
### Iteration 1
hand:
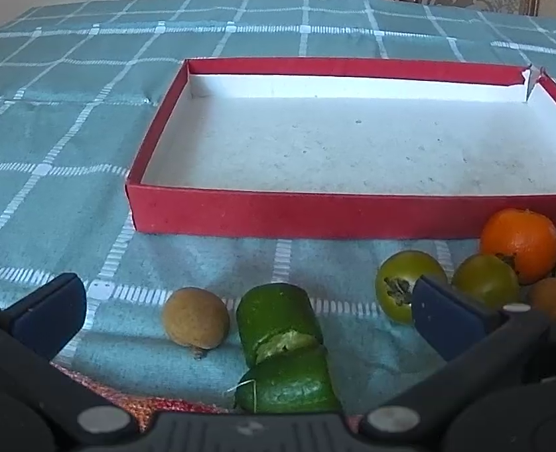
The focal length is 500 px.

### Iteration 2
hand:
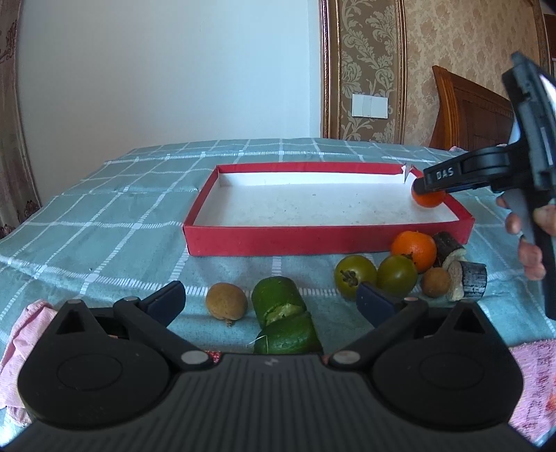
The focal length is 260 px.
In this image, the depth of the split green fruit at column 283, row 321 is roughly 142 millimeters.

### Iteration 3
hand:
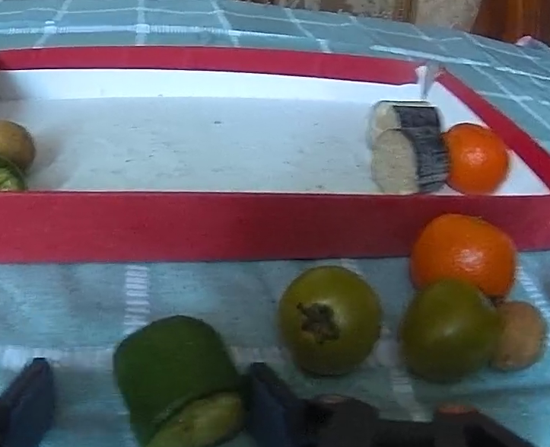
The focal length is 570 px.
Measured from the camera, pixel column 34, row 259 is 200 millimeters away.

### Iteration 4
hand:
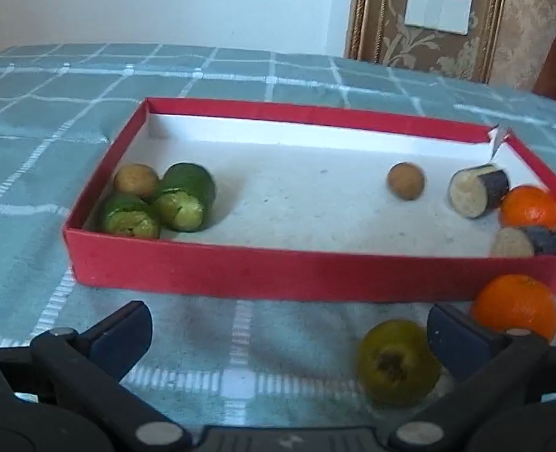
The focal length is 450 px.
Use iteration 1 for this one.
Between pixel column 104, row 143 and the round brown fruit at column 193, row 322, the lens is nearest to the round brown fruit at column 193, row 322.
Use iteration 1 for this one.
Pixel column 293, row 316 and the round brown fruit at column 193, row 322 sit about 42 millimeters from each other.
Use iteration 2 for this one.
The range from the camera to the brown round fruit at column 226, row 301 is 165 millimeters.
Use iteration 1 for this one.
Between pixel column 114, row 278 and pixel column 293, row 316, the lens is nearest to pixel column 293, row 316.
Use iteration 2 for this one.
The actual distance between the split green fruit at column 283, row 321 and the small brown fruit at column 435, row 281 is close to 129 millimeters.
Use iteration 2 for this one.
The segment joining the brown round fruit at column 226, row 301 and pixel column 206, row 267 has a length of 68 millimeters.
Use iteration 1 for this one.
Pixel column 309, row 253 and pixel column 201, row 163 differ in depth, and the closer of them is pixel column 309, row 253.
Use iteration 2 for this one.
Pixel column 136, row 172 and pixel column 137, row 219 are 226 millimeters apart.
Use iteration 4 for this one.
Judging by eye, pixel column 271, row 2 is 828 millimeters from the camera.
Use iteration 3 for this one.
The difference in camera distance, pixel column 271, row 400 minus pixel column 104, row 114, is -203 millimeters.
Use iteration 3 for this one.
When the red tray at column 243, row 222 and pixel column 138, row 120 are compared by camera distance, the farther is pixel column 138, row 120.
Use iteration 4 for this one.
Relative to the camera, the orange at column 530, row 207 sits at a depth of 255 millimeters.
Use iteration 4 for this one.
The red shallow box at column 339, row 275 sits 199 millimeters from the camera.
